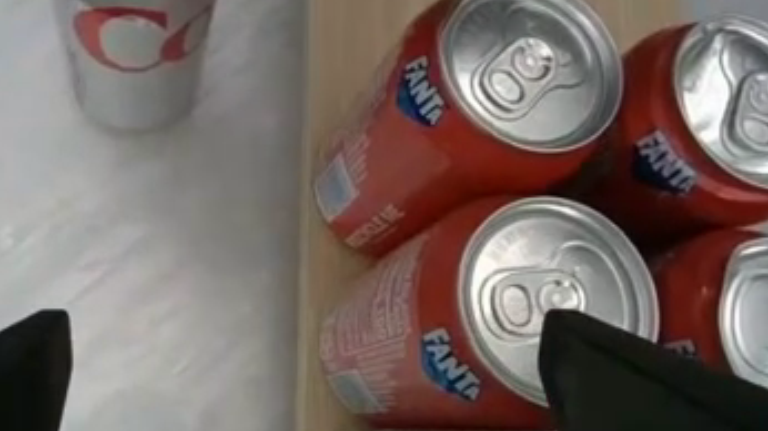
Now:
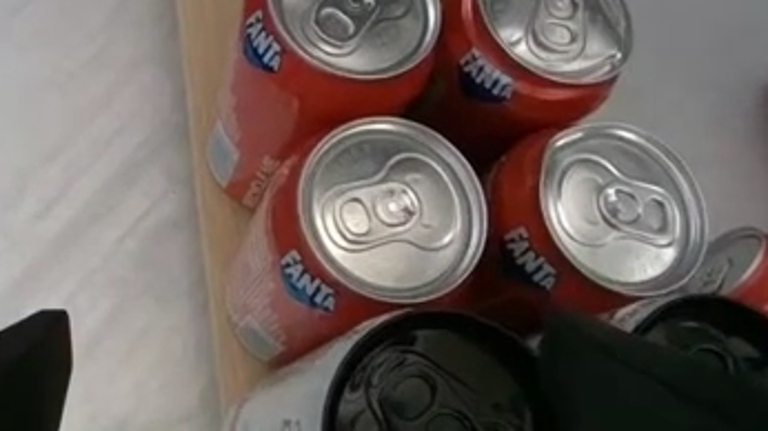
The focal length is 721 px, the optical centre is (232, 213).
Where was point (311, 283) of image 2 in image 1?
[456, 368]
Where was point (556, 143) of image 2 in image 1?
[740, 252]
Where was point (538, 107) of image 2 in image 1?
[719, 207]
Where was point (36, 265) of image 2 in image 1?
[122, 268]
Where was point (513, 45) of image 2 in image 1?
[705, 136]
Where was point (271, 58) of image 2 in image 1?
[430, 111]
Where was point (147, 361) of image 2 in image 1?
[221, 385]
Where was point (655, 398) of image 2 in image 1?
on the gripper
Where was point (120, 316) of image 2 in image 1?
[200, 335]
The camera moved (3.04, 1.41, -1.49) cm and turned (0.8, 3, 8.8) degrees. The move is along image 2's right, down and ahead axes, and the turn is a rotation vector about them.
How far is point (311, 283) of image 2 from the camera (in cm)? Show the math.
In image 1: (456, 368)
Lens distortion: small
Without the rotation = (456, 368) rotated by (-0.8, -3, -8.8) degrees = (437, 343)
Parallax in x = 437 - 311 = 126 px
Pixels from centre = 437 - 232 = 205 px
Depth = (focal length * move right - pixels from centre * move ahead) / parallax = (721 * 3.04 - 205 * (-1.49)) / 126 = (2191.84 - (-305.45)) / 126 = 2497.29 / 126 = 19.8 cm
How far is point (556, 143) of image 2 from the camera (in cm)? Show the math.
In image 1: (740, 252)
Lens distortion: small
Without the rotation = (740, 252) rotated by (-0.8, -3, -8.8) degrees = (686, 188)
Parallax in x = 686 - 556 = 130 px
Pixels from centre = 686 - 232 = 454 px
Depth = (focal length * move right - pixels from centre * move ahead) / parallax = (721 * 3.04 - 454 * (-1.49)) / 130 = (2191.84 - (-676.46)) / 130 = 2868.3 / 130 = 22.1 cm
